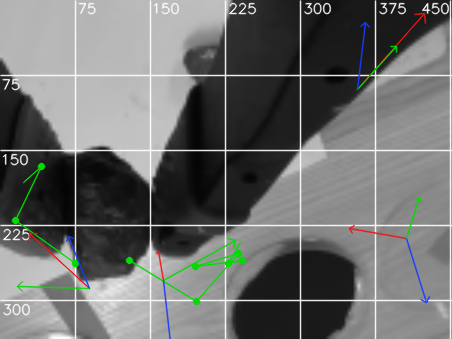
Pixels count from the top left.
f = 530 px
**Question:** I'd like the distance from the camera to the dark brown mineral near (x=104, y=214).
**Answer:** 0.131 metres

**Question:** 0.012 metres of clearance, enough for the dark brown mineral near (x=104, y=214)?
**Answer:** No

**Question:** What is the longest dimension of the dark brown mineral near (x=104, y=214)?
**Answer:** 0.034 metres

